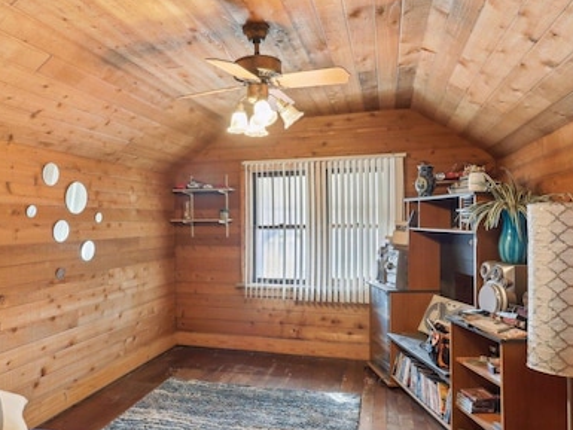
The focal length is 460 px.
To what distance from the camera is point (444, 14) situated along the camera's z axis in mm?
2255

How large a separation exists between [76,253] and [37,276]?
17.7 inches

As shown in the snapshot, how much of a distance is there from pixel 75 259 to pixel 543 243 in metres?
3.19

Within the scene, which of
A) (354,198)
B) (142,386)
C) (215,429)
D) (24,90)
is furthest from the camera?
(354,198)

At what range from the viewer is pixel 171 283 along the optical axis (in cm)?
517

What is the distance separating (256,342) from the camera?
4989 mm

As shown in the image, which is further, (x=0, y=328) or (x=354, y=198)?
(x=354, y=198)

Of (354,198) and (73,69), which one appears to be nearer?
(73,69)

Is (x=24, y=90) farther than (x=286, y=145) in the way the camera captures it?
No

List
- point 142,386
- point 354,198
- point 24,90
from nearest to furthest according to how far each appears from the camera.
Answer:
point 24,90
point 142,386
point 354,198

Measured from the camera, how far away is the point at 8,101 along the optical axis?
2.53 metres

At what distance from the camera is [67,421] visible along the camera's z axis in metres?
3.14

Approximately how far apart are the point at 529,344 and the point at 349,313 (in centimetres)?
256

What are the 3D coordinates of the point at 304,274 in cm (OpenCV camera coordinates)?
(17, 64, 488)

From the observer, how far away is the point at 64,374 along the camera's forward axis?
339cm

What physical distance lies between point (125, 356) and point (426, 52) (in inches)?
141

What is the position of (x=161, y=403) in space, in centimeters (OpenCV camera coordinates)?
(-97, 147, 344)

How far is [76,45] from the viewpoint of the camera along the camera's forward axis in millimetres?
2344

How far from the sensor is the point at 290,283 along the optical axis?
4931 millimetres

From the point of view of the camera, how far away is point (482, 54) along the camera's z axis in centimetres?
250

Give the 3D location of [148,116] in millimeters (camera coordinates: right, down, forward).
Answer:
(-1115, -782, 3611)

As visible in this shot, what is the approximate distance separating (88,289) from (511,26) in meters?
3.40

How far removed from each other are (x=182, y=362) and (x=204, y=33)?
3310mm
